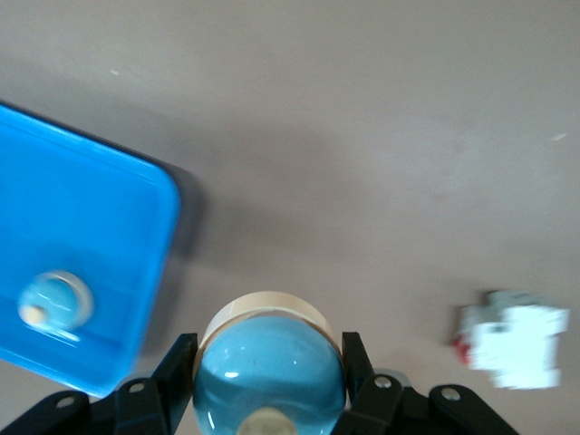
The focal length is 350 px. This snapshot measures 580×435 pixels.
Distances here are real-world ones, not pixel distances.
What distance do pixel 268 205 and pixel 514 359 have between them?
0.849ft

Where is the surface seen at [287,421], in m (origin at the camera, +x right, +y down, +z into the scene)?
(-0.001, 0.066, 0.113)

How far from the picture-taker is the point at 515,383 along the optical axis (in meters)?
0.308

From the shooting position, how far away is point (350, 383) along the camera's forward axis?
128 millimetres

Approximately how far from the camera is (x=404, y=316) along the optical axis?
346 millimetres

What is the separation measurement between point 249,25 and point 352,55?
96 mm

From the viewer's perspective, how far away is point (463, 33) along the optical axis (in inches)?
11.48

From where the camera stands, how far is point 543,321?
294 millimetres

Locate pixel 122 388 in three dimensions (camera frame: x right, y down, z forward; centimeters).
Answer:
(-5.4, 5.4, 11.1)

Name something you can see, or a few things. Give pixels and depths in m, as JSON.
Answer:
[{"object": "tray", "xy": [99, 207], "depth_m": 0.361}]

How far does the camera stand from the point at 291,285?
355 mm

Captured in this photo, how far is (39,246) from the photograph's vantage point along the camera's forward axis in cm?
38.0

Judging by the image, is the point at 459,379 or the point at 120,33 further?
the point at 459,379

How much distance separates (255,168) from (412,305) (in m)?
0.204

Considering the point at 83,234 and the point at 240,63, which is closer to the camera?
the point at 240,63

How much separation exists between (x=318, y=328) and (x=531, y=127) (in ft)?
0.923

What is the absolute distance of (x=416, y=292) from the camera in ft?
1.113

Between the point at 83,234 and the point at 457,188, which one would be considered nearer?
the point at 457,188
